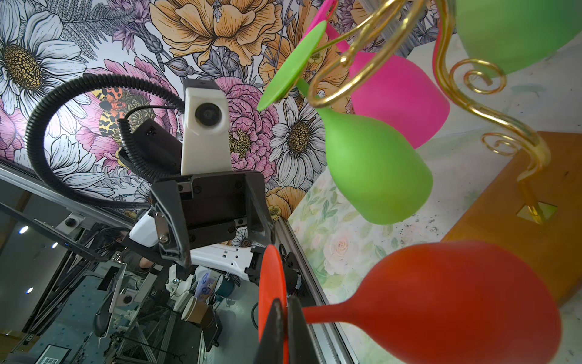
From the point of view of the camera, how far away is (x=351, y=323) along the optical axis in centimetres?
12.3

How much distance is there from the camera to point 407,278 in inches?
4.79

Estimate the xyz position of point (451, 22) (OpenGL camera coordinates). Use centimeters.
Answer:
(11.6, 11.1, -14.2)

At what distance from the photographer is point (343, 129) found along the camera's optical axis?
0.569 feet

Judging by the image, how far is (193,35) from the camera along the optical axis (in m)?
0.578

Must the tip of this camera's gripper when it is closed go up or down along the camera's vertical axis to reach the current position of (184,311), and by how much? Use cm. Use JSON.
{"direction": "down", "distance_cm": 41.3}

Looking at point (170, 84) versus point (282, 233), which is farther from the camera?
point (282, 233)

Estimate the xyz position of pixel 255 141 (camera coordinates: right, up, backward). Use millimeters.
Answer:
(-106, 168, -715)

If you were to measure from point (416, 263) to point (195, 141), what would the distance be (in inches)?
7.66

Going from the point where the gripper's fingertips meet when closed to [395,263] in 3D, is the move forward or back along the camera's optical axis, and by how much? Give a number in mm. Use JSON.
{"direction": "forward", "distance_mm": 39}

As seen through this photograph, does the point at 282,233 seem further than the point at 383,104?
Yes

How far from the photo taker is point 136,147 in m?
0.225

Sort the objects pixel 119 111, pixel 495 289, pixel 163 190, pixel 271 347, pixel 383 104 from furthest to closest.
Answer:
pixel 119 111, pixel 383 104, pixel 163 190, pixel 495 289, pixel 271 347

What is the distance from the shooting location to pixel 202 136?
186mm

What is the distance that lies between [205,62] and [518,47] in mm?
659

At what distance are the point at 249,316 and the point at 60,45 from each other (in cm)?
85.8

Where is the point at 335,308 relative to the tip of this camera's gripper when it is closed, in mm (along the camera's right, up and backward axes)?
(31, -14, -28)

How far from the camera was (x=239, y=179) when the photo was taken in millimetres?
206

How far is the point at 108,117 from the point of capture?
59.4 centimetres

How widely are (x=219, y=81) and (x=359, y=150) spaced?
0.603m

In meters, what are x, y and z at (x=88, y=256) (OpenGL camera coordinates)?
(-0.564, -0.169, -0.581)

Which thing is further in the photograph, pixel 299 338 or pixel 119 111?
pixel 119 111

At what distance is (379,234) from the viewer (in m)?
0.428

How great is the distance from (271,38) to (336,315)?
0.722 m

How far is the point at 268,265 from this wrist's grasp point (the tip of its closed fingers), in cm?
3.2

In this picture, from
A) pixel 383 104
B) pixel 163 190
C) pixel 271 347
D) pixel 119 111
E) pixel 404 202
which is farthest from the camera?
pixel 119 111

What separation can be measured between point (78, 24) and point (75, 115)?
0.698 ft
